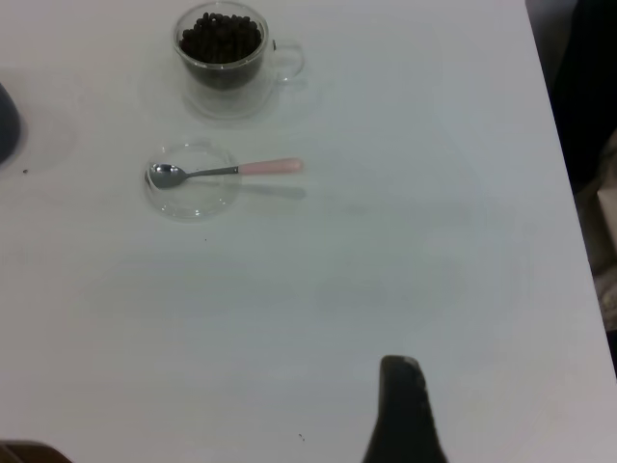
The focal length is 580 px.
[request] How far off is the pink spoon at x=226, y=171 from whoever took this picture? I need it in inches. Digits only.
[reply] 21.9
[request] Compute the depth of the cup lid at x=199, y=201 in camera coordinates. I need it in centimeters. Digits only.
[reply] 54.0
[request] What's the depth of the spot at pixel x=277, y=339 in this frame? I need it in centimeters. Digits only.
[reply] 47.9
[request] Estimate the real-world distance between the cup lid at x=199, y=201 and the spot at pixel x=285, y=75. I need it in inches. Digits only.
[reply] 6.9
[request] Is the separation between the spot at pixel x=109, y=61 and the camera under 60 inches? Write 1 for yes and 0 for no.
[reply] 1
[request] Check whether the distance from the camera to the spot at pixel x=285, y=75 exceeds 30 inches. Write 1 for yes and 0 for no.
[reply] 0
